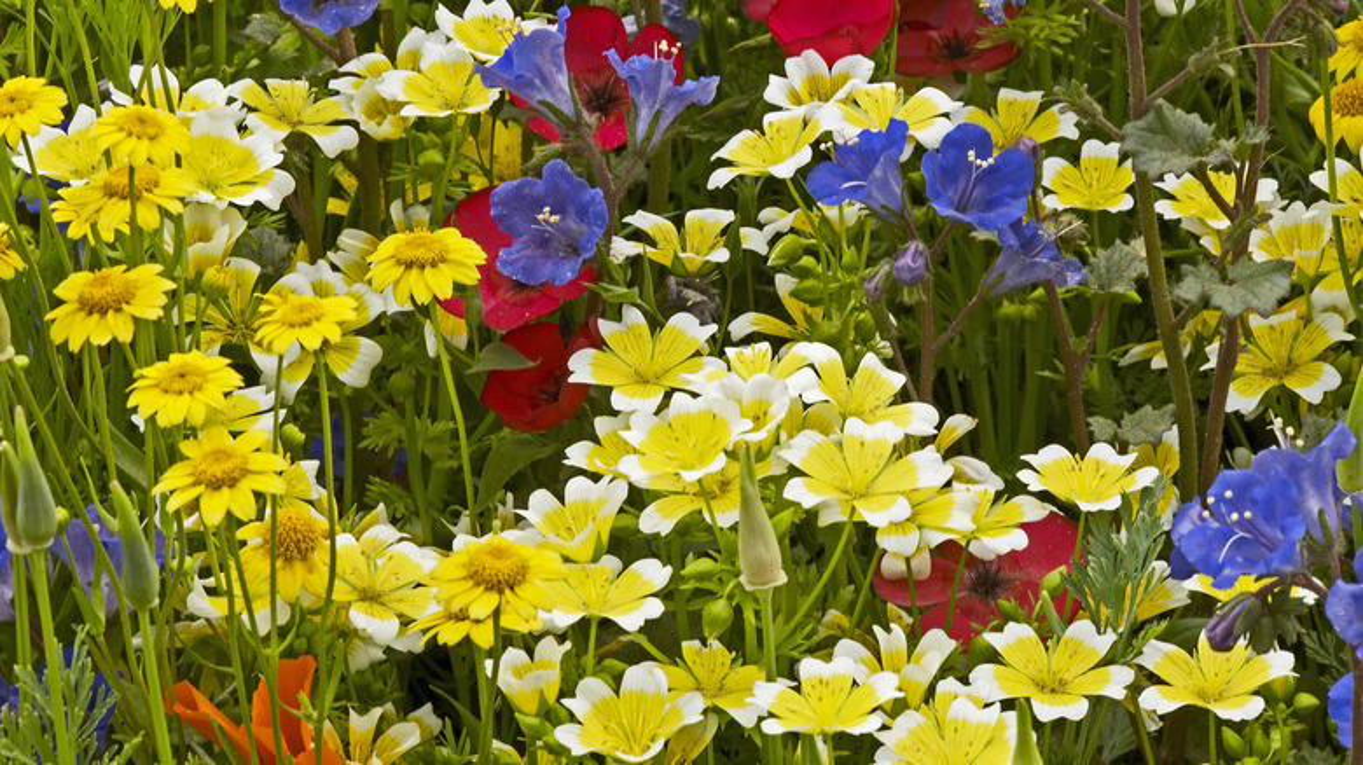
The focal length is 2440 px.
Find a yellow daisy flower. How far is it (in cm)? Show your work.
Position in the image: (1052, 669)
Opposite edges: (975, 668), (1134, 675)
Size in the image = √((1134 - 975)² + (675 - 668)²) = 159 px
True size ≈ 2.9 cm
Distance = focal length · true size / size in the image = 2440 · 2.9 / 159 = 44.5 cm
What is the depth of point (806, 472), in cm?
45.4
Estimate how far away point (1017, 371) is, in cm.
60.7
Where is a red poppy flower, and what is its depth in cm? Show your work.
Position in the image: (986, 578)
Opposite edges: (890, 601), (1073, 547)
Size in the image = √((1073 - 890)² + (601 - 547)²) = 191 px
True size ≈ 4.1 cm
Distance = focal length · true size / size in the image = 2440 · 4.1 / 191 = 52.4 cm
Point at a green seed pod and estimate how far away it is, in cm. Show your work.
Position in the image: (755, 533)
Opposite edges: (743, 449), (764, 587)
Size in the image = √((764 - 743)² + (587 - 449)²) = 140 px
True size ≈ 2.2 cm
Distance = focal length · true size / size in the image = 2440 · 2.2 / 140 = 38.3 cm
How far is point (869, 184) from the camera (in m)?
0.499
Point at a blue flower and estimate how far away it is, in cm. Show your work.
Position in the image: (1243, 526)
Opposite edges: (1176, 551), (1297, 509)
Size in the image = √((1297 - 1176)² + (551 - 509)²) = 128 px
True size ≈ 2.1 cm
Distance = focal length · true size / size in the image = 2440 · 2.1 / 128 = 40.0 cm
